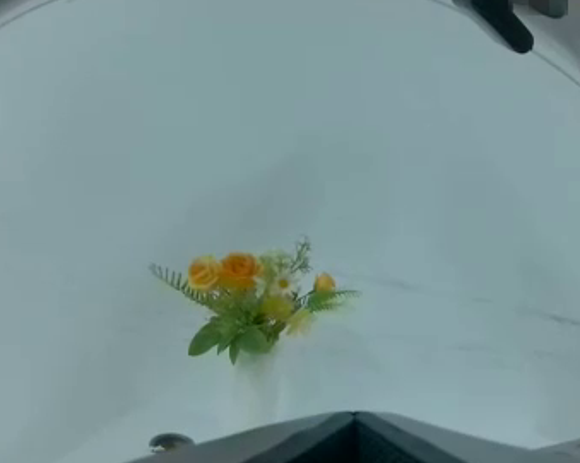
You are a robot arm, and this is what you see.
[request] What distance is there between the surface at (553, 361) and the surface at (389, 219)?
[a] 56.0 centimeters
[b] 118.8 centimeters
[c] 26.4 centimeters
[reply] [a]
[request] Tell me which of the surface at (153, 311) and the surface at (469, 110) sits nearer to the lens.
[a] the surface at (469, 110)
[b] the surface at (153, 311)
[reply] [b]
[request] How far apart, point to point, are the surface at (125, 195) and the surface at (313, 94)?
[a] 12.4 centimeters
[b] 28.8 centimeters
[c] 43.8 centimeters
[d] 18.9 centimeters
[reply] [c]
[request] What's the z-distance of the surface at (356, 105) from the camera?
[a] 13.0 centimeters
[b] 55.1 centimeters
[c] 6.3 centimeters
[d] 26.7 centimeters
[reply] [b]
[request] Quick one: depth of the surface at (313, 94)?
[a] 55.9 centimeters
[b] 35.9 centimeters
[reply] [a]
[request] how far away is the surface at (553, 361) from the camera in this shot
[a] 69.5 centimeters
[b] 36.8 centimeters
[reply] [b]
